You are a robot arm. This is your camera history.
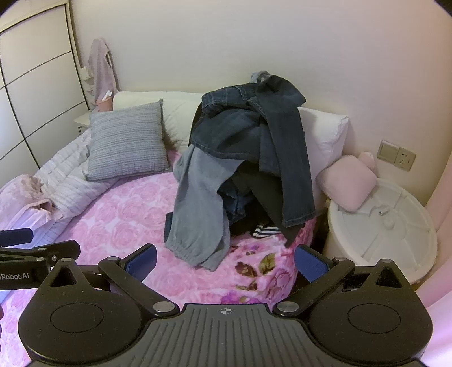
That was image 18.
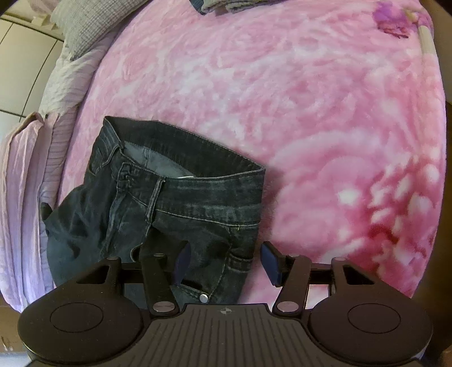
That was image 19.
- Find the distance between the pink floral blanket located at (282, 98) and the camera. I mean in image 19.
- 17.5 cm
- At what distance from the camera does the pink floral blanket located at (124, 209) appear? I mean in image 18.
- 83.3 cm
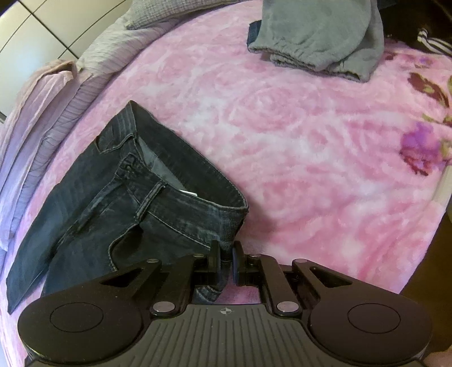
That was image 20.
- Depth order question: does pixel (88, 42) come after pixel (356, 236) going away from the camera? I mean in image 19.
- yes
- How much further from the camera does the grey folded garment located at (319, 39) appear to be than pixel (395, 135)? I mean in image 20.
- 6.2 cm
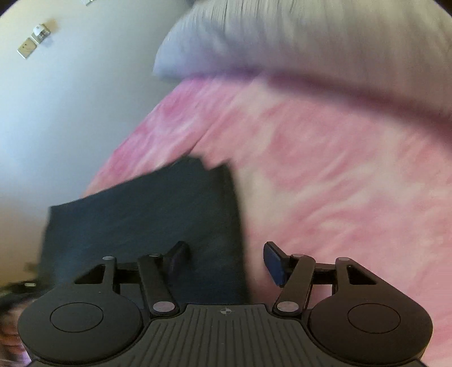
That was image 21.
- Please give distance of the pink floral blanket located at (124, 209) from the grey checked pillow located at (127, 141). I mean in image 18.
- 31.9 cm
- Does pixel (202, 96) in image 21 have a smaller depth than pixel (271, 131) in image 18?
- yes
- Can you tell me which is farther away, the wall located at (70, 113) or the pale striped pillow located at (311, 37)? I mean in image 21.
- the wall
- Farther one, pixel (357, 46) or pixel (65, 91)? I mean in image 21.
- pixel (65, 91)
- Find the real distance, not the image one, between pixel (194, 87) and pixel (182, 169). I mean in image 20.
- 17.9 cm
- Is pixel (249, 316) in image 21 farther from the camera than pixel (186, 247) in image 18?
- no
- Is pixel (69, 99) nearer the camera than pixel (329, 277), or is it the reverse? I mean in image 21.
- pixel (329, 277)
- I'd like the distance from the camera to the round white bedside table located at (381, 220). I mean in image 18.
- 59.3 cm
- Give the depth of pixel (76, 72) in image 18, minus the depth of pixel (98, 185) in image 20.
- 117.8 cm
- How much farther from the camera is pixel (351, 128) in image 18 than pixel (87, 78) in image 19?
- 18.6 cm
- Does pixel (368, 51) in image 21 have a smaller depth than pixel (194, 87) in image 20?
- yes
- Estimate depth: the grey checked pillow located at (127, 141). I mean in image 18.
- 89.2 cm
